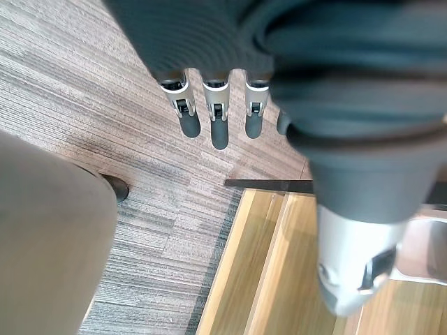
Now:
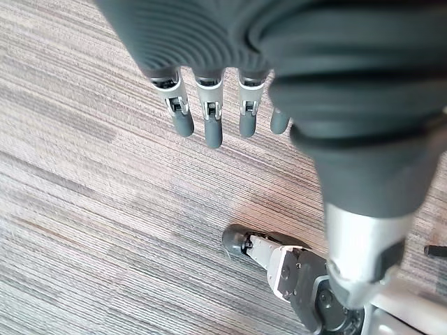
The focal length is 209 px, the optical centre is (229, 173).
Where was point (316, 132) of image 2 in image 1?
on the gripper
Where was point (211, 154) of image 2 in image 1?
[15, 90]
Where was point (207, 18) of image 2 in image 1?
on the gripper
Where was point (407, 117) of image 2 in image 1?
on the gripper
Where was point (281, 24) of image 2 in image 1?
on the gripper
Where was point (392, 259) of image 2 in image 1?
on the gripper
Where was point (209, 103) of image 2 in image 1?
moved
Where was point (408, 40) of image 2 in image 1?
on the gripper
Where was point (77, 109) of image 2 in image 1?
out of view
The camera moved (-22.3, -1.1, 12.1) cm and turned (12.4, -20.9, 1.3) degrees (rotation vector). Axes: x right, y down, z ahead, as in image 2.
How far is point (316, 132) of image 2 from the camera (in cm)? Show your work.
Same point in image 1: it moves with the camera, so can't triangulate
Depth: about 5.9 cm
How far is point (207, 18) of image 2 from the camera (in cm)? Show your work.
Same point in image 1: it moves with the camera, so can't triangulate
Depth: about 6.0 cm
